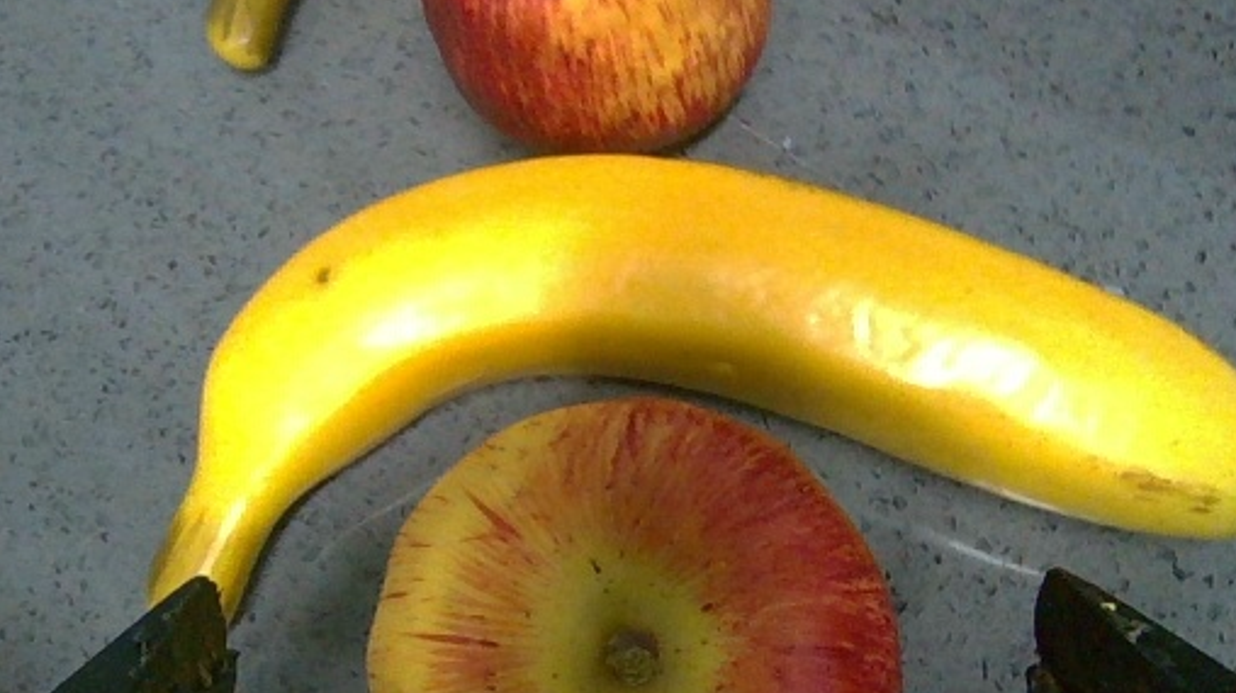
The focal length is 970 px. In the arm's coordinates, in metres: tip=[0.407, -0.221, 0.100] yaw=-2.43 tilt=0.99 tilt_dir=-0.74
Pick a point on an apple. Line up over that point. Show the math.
Apple: pixel (633, 655)
Spot straight below the gripper: (630, 600)
Offset right in the image ≈ 0.000 m
Offset up in the image ≈ -0.006 m
Image right, in the arm's axes = (cos(yaw), sin(yaw)) = (cos(-2.43), sin(-2.43)) = (-0.757, -0.653)
Image up, in the arm's axes = (-sin(yaw), cos(yaw)) = (0.653, -0.757)
Move = offset right × image right + offset up × image up = 0.000 × (-0.757, -0.653) + (-0.006) × (0.653, -0.757) = (-0.004, 0.005) m
Target = tip + move = (0.407, -0.221) + (-0.004, 0.005) = (0.403, -0.216) m
Length of the move = √((-0.004)² + 0.005²) = 0.006 m
Lined up already (within 0.02 m)? 0.006 < 0.02, so yes
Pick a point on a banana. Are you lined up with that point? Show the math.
Banana: pixel (833, 310)
Spot straight below the gripper: (630, 600)
Offset right in the image ≈ 0.032 m
Offset up in the image ≈ 0.051 m
Image right, in the arm's axes = (cos(yaw), sin(yaw)) = (cos(-2.43), sin(-2.43)) = (-0.757, -0.653)
Image up, in the arm's axes = (-sin(yaw), cos(yaw)) = (0.653, -0.757)
Move = offset right × image right + offset up × image up = 0.032 × (-0.757, -0.653) + 0.051 × (0.653, -0.757) = (0.009, -0.060) m
Target = tip + move = (0.407, -0.221) + (0.009, -0.060) = (0.416, -0.281) m
Length of the move = √(0.009² + (-0.060)²) = 0.061 m
Lined up (within 0.02 m)? 0.061 ≥ 0.02, so no
